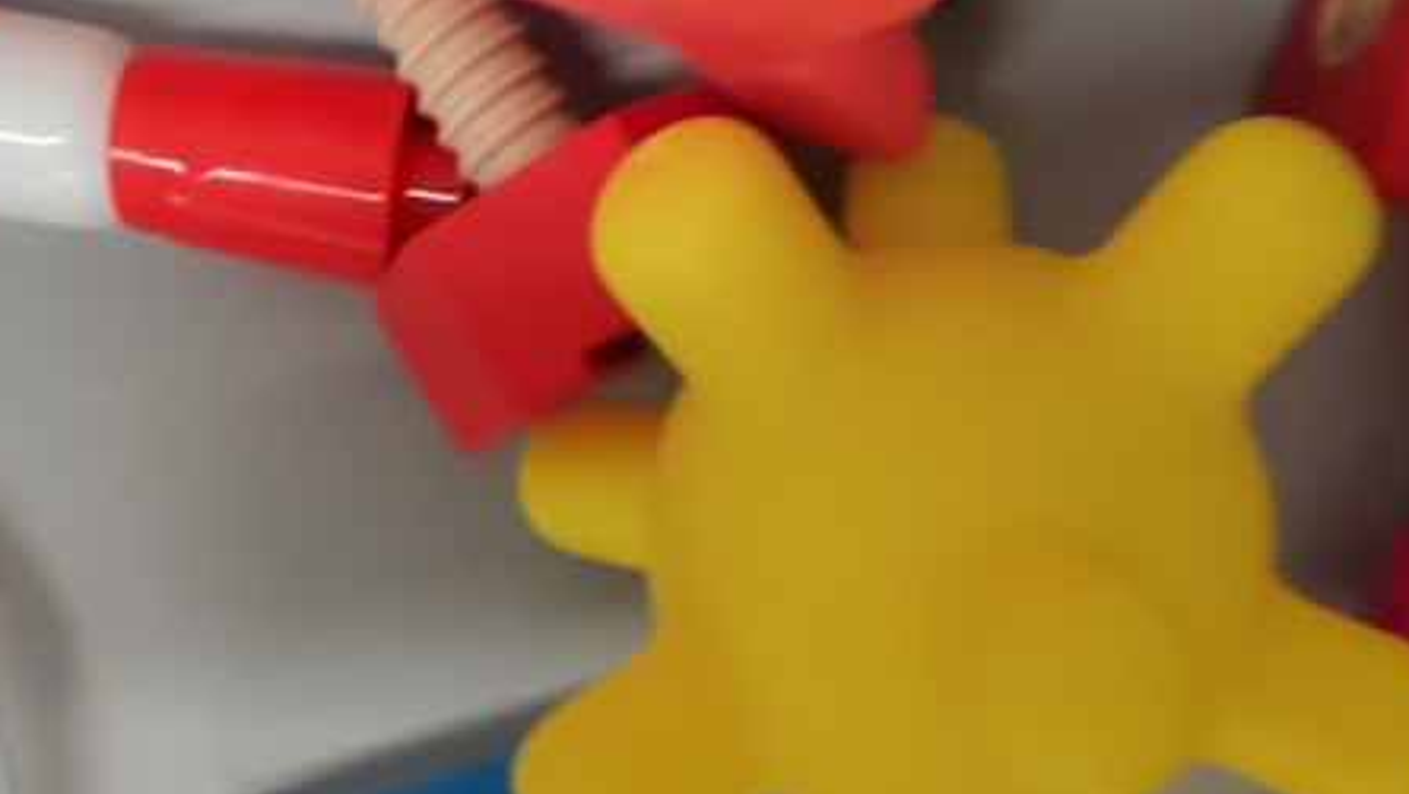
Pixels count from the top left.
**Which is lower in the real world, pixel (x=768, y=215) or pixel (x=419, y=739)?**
pixel (x=419, y=739)

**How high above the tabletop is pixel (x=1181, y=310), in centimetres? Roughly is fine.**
4

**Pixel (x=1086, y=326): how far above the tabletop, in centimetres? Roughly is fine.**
4

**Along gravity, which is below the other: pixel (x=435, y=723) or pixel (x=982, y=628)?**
pixel (x=435, y=723)

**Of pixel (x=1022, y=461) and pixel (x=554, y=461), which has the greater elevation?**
pixel (x=1022, y=461)

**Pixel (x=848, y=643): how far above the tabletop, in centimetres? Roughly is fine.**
5

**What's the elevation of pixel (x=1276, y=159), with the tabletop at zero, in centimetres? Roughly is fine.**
4

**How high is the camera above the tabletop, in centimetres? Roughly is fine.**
15

